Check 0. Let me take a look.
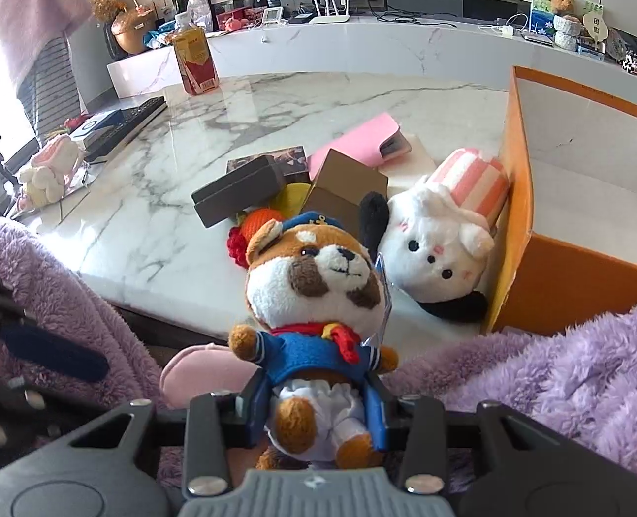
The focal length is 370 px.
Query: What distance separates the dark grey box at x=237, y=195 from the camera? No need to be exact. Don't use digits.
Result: thirty-one centimetres
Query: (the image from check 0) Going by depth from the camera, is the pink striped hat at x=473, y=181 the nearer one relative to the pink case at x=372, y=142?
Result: yes
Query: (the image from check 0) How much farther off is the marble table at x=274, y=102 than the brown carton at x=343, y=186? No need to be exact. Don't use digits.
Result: thirty centimetres
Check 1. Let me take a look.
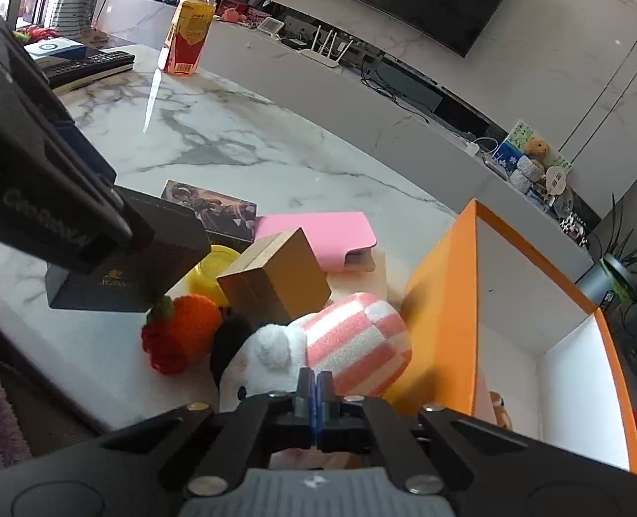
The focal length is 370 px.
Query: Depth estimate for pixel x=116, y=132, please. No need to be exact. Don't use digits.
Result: thirty-eight centimetres
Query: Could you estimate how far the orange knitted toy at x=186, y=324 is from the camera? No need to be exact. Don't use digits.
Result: twenty-two centimetres
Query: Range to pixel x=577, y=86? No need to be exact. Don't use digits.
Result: one hundred forty-two centimetres
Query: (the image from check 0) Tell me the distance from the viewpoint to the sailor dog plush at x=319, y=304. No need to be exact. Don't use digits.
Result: thirteen centimetres
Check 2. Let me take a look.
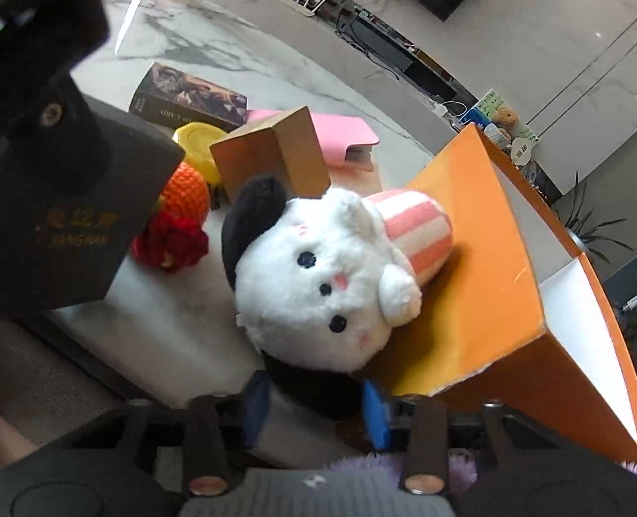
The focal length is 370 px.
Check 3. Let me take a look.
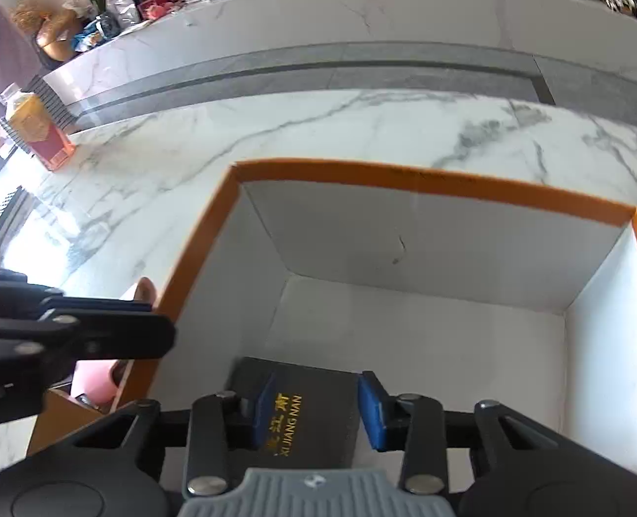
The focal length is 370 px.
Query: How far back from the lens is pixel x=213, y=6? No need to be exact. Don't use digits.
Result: one hundred thirty-seven centimetres
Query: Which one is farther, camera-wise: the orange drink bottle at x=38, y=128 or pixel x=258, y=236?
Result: the orange drink bottle at x=38, y=128
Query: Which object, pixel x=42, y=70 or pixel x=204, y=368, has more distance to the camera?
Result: pixel x=42, y=70
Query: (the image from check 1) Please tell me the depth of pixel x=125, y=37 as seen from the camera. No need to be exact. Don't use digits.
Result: one hundred eighty-six centimetres
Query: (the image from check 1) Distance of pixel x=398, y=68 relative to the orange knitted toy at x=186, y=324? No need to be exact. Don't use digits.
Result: two hundred centimetres
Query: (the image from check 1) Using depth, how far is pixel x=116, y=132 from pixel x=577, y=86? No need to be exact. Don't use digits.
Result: two hundred four centimetres
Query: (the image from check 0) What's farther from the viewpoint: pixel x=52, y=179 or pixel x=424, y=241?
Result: pixel x=52, y=179
